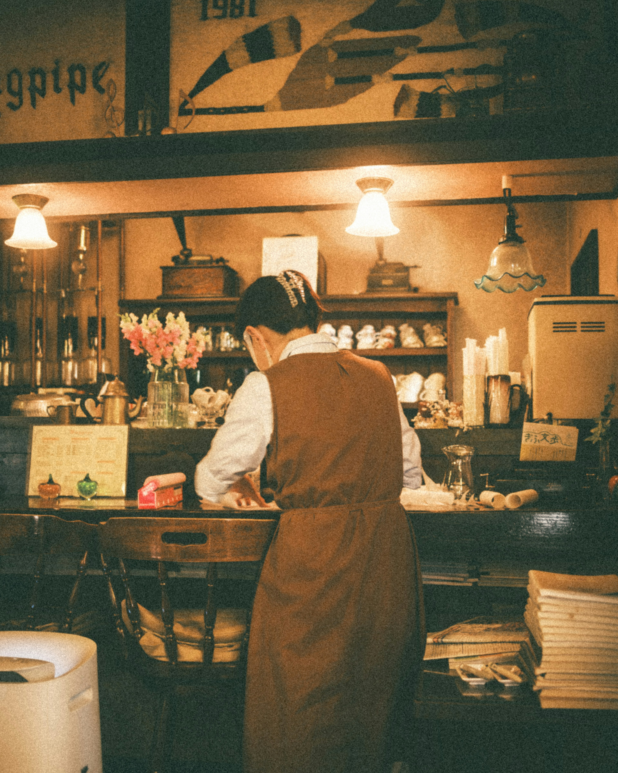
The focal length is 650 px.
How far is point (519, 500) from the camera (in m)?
2.07
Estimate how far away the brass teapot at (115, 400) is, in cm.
277.5
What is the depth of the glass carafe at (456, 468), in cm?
236.7
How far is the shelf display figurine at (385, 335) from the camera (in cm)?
466.4
